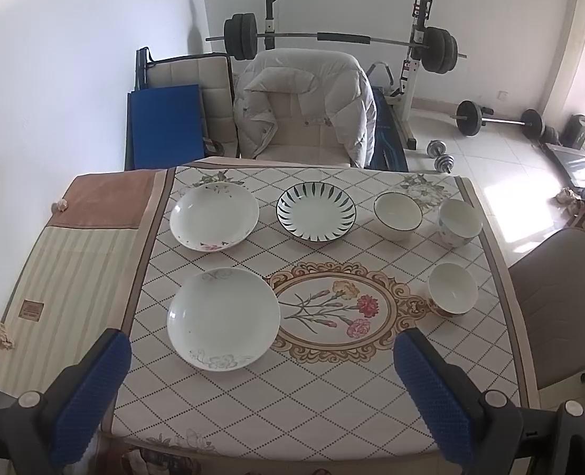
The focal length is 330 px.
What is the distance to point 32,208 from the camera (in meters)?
0.663

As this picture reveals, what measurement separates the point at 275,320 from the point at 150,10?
57.83 inches

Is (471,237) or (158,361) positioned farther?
(471,237)

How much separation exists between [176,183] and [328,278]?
47.8cm

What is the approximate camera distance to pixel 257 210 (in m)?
0.745

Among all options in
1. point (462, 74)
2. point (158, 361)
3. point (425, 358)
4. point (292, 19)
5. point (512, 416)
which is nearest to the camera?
point (512, 416)

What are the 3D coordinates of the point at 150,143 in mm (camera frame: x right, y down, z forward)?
(-569, -382, 1180)

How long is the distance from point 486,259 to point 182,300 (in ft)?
2.274

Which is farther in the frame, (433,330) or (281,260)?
(281,260)

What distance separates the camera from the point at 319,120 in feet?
4.239

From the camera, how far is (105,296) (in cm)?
61.1

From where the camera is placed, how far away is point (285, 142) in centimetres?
137.2

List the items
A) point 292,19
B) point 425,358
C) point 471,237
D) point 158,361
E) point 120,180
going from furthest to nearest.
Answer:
point 292,19, point 120,180, point 471,237, point 158,361, point 425,358

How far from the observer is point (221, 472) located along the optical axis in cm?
94.7

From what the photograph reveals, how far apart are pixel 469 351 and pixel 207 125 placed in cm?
131.3

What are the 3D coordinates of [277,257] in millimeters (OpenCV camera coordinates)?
(-31, 43, 685)

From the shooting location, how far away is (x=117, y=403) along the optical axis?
0.474 meters

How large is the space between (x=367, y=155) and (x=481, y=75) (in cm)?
177.2

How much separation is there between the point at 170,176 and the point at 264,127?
0.592 m

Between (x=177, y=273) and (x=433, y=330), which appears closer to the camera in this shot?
(x=433, y=330)

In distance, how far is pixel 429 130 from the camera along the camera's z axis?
228.1 cm

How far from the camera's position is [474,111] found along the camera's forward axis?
81.93 inches

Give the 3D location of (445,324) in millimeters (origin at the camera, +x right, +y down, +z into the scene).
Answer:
(312, 175, 588)
